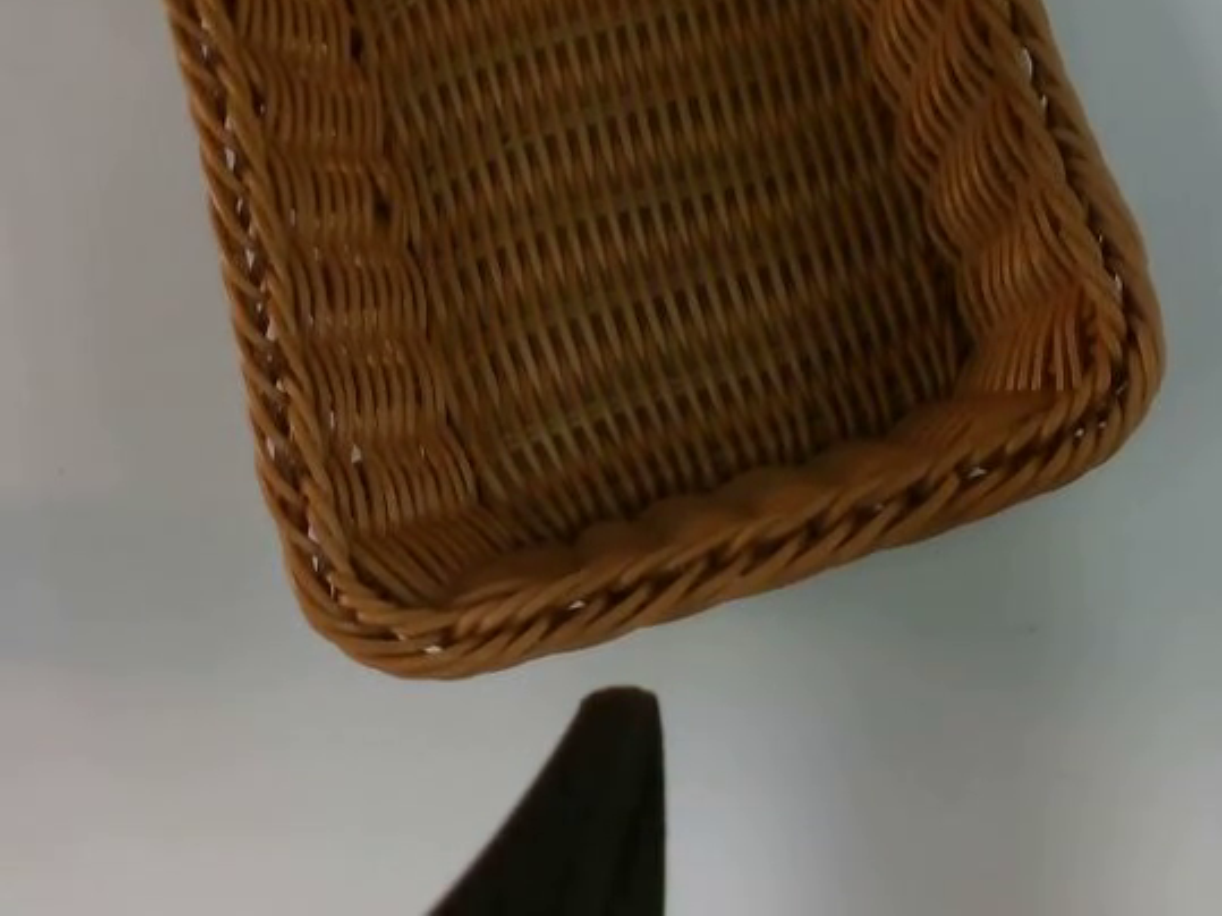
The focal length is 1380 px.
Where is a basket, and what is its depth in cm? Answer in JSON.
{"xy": [683, 252], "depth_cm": 35.4}
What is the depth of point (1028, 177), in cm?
30.9
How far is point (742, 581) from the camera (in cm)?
28.7
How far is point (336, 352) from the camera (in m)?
0.32
